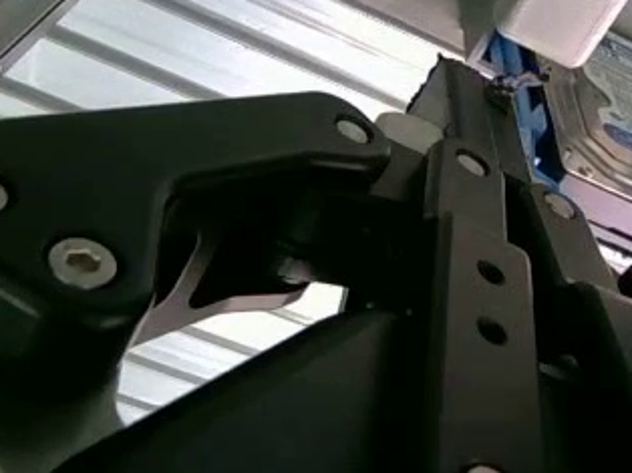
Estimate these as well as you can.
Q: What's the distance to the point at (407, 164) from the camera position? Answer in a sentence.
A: From where the picture was taken, the point at (407, 164) is about 12.2 cm away.
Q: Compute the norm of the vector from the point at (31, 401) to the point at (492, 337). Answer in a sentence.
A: The vector from the point at (31, 401) to the point at (492, 337) has a length of 4.5 cm.
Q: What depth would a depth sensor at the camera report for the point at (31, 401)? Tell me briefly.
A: The point at (31, 401) sits 7.6 cm from the camera.
